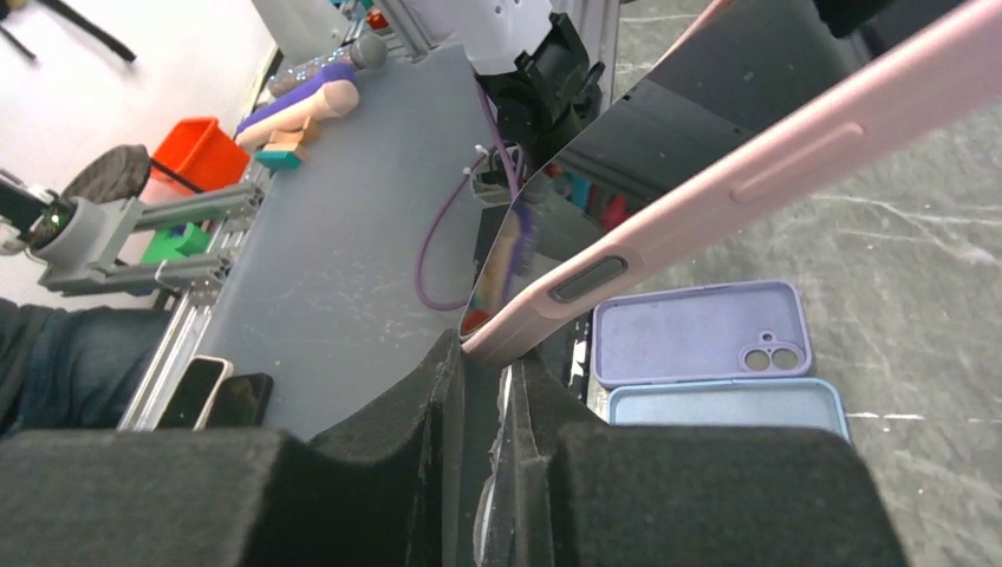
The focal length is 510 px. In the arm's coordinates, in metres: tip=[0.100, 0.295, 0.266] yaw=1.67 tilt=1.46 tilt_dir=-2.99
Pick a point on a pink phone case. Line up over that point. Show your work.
Pink phone case: pixel (934, 77)
Going straight down, the gripper lands at: (647, 498)
Offset right in the picture ≈ 0.088 m
Offset up in the picture ≈ -0.015 m, after correcting for the viewing angle (in raw pixels, the point is above the landing spot)
Picture right, in the arm's axes = (cos(yaw), sin(yaw)) = (cos(1.67), sin(1.67)) = (-0.099, 0.995)
Picture up, in the arm's axes = (-sin(yaw), cos(yaw)) = (-0.995, -0.099)
Move = offset right × picture right + offset up × picture up = 0.088 × (-0.099, 0.995) + (-0.015) × (-0.995, -0.099) = (0.006, 0.089) m
Goal = tip + move = (0.100, 0.295) + (0.006, 0.089) = (0.106, 0.384) m
Distance to move = √(0.006² + 0.089²) = 0.089 m
Lined up to begin with (within 0.02 m)? 0.089 ≥ 0.02, so no
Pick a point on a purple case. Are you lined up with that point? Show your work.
Purple case: pixel (721, 331)
Going straight down, the gripper lands at: (647, 498)
Offset right in the picture ≈ 0.070 m
Offset up in the picture ≈ 0.112 m
Picture right, in the arm's axes = (cos(yaw), sin(yaw)) = (cos(1.67), sin(1.67)) = (-0.099, 0.995)
Picture up, in the arm's axes = (-sin(yaw), cos(yaw)) = (-0.995, -0.099)
Move = offset right × picture right + offset up × picture up = 0.070 × (-0.099, 0.995) + 0.112 × (-0.995, -0.099) = (-0.118, 0.059) m
Goal = tip + move = (0.100, 0.295) + (-0.118, 0.059) = (-0.018, 0.354) m
Distance to move = √((-0.118)² + 0.059²) = 0.132 m
Lined up (within 0.02 m)? 0.132 ≥ 0.02, so no
